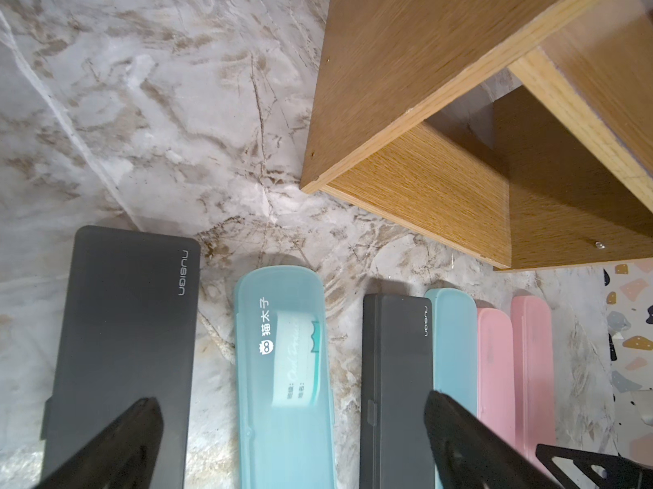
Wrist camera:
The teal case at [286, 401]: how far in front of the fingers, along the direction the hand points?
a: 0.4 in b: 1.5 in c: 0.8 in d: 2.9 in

d

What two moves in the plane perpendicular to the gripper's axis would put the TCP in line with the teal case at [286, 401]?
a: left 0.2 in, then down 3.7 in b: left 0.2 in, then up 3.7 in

a

